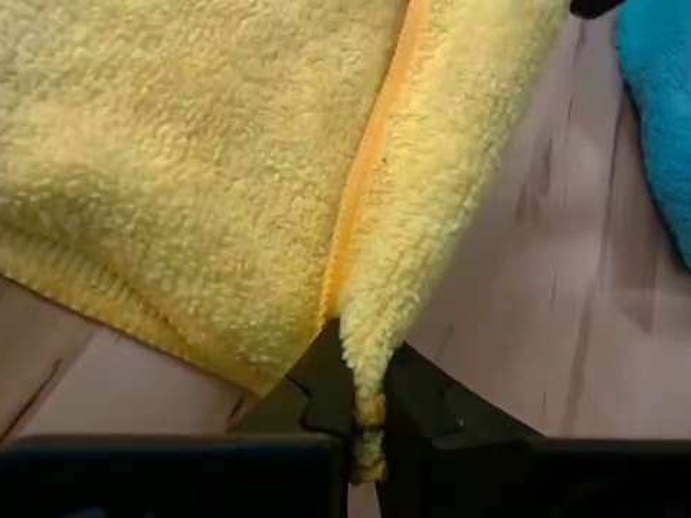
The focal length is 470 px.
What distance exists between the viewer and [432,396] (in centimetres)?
7.0

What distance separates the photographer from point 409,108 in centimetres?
12.5

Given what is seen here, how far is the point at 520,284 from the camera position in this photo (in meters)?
0.16

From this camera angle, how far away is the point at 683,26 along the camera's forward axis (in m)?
0.23

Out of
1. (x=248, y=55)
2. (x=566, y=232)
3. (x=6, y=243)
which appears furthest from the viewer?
(x=566, y=232)

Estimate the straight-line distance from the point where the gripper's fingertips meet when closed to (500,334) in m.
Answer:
0.06

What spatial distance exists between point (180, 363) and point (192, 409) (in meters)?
0.01

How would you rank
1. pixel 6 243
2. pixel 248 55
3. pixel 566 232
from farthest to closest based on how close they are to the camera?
pixel 566 232 → pixel 248 55 → pixel 6 243

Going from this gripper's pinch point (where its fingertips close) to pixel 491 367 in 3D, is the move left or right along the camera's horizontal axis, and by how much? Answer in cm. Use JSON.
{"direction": "right", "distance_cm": 4.1}

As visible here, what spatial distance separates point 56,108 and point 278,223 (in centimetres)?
5.4

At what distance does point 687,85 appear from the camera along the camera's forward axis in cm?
22.8

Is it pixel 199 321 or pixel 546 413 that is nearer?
pixel 199 321

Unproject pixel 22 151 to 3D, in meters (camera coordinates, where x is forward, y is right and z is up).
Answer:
(0.087, -0.063, 0.021)

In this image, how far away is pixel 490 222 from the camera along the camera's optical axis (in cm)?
16.2

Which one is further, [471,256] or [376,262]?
[471,256]

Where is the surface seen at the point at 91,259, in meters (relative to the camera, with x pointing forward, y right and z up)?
(0.094, -0.053, 0.000)

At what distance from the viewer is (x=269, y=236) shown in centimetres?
11.3

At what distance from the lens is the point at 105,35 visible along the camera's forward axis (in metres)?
0.10

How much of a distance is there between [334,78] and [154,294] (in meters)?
0.08

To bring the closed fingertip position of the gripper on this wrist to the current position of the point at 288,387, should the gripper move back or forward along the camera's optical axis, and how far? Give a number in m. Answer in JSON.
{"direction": "back", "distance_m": 0.039}

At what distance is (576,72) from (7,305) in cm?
23.9

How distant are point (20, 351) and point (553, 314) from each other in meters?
0.16

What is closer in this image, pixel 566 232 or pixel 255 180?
pixel 255 180

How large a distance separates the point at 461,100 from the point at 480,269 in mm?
56

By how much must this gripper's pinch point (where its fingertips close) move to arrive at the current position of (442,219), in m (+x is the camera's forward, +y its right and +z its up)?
(0.000, 0.018, 0.029)

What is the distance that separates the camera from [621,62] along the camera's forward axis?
24.5 centimetres

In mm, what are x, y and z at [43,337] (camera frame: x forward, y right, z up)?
(86, -58, -15)
